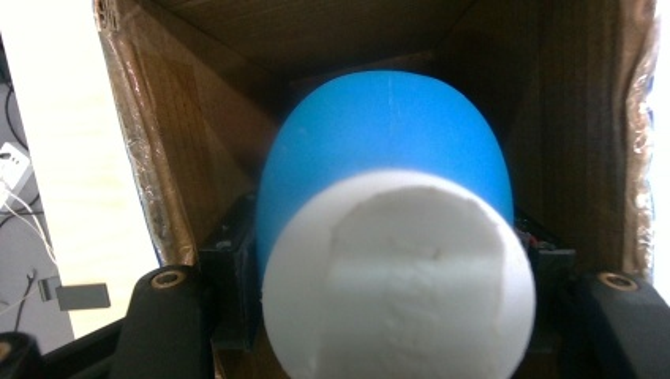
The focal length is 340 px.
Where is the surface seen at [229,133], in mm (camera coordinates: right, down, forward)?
(-31, -17, 102)

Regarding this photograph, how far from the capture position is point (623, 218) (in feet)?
0.19

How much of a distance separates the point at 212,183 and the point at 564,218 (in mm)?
81

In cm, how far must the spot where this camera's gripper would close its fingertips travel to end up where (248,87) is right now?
6.6

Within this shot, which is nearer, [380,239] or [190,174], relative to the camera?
[380,239]

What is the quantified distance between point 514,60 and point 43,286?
0.40 metres

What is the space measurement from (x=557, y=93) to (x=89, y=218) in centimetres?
32.4

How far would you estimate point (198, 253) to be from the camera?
7.0 centimetres

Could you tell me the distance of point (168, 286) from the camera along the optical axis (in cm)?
6.6

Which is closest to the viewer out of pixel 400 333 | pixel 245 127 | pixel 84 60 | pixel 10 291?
pixel 400 333

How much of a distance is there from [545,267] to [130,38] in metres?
0.10

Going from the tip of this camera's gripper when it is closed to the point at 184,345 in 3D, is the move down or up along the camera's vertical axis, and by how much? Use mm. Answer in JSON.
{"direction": "down", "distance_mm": 17}

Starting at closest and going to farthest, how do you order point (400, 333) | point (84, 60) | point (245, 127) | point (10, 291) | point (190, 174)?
point (400, 333) → point (190, 174) → point (245, 127) → point (84, 60) → point (10, 291)

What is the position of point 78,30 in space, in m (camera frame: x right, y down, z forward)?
(-0.191, -0.118, 0.253)

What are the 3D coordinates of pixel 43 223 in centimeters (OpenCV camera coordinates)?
(-25.0, 2.9, 29.1)

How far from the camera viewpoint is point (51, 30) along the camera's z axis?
256 millimetres

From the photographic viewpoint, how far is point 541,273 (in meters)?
0.07

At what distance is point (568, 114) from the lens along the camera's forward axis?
0.256ft

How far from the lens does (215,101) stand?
10.7cm

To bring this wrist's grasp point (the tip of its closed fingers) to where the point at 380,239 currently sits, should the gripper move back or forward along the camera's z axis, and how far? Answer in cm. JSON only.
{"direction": "back", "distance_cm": 5.9}

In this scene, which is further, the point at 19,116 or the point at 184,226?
the point at 19,116

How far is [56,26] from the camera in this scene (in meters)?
0.25

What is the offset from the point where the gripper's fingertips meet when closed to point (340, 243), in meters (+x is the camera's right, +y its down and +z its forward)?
(-0.009, 0.001, -0.059)

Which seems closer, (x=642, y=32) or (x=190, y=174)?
(x=642, y=32)

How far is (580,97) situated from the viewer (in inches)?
2.88

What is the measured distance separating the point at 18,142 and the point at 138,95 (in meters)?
0.30

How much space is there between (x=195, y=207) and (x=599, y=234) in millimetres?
81
